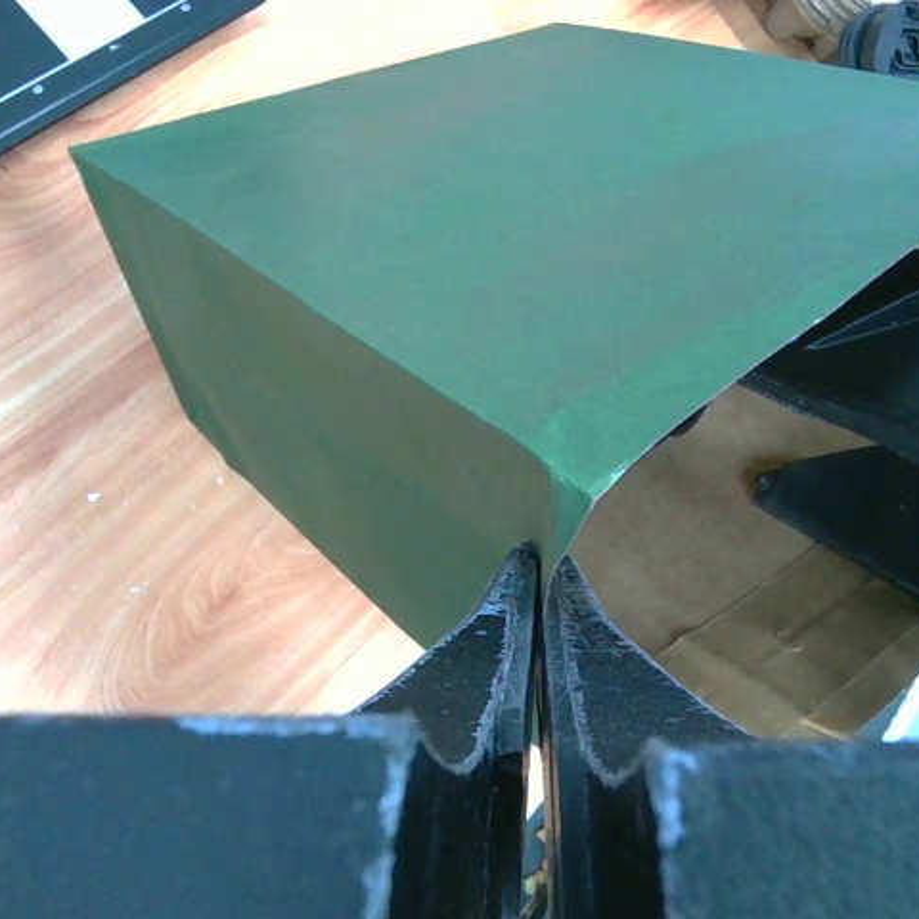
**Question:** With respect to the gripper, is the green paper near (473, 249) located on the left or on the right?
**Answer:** Left

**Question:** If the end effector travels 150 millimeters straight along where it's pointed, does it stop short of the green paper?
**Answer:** No

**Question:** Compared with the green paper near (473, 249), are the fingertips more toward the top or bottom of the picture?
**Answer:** Bottom

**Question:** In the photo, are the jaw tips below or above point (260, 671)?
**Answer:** Above

